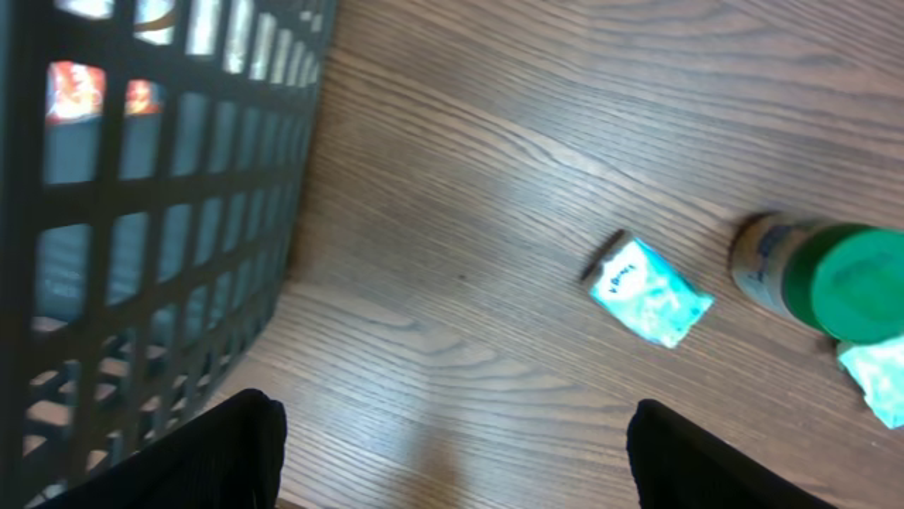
Query: How far apart are the teal wipes pack near (x=636, y=283) and the green round lid near (x=842, y=289) in real space, point to point?
A: 18.7 centimetres B: 11.0 centimetres C: 54.1 centimetres D: 31.8 centimetres
Result: B
Query: narrower than 2.6 centimetres, the teal wipes pack near (x=636, y=283)?
A: Yes B: No
Result: B
Query: nearer the camera? the green round lid near (x=842, y=289) or the teal wipes pack near (x=636, y=283)
A: the teal wipes pack B: the green round lid
Result: B
